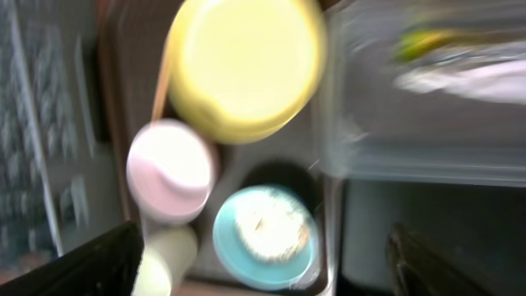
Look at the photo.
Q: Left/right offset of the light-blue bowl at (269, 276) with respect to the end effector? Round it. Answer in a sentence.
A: My estimate is 1 cm to the right.
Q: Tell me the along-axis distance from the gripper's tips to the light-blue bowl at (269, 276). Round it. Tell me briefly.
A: Approximately 16 cm.
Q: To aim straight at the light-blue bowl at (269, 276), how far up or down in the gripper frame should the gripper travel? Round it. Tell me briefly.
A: About 21 cm down.
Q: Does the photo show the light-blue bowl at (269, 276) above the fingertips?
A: No.
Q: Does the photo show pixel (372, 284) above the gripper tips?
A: No.
